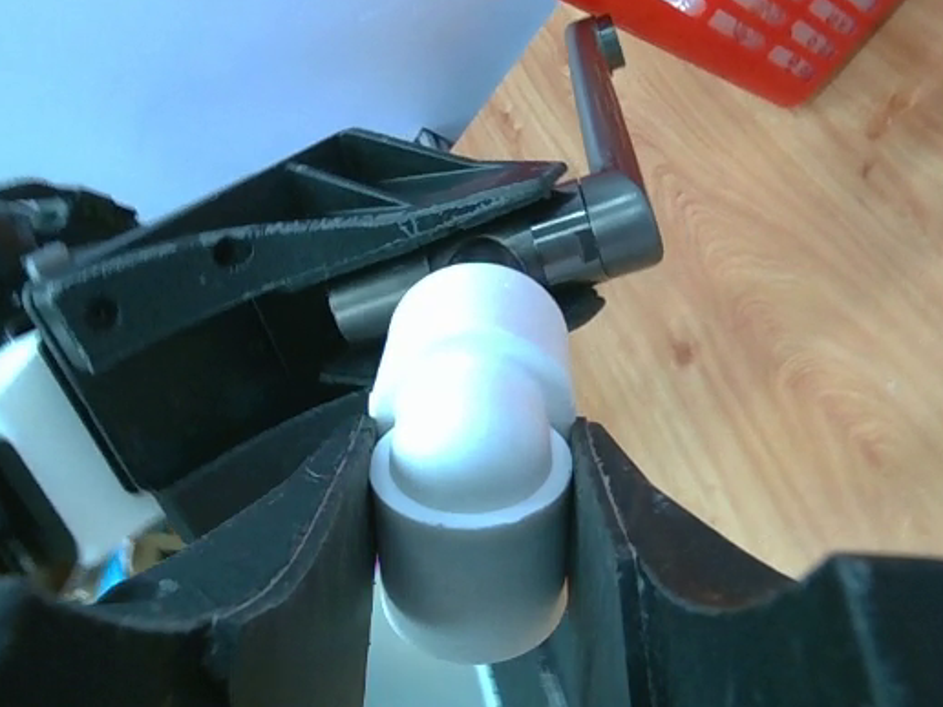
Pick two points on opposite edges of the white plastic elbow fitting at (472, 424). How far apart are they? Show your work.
Real size ≈ 7.1 cm
Edges: (472, 263), (472, 662)
Size in pixels = 662 - 263 = 399 px
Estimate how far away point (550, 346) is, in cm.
13.9
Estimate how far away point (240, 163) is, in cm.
75.6
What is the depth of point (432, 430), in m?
0.12
